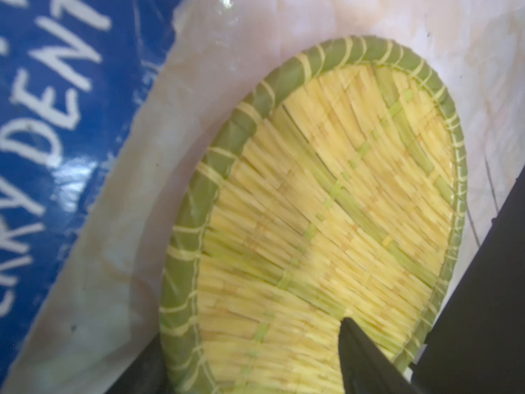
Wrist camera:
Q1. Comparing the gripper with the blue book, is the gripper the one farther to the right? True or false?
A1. True

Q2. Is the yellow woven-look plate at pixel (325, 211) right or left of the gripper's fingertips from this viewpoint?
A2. Right

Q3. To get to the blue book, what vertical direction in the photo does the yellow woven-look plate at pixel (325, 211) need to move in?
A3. Up

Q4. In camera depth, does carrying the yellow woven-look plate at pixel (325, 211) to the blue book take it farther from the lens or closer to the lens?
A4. Closer

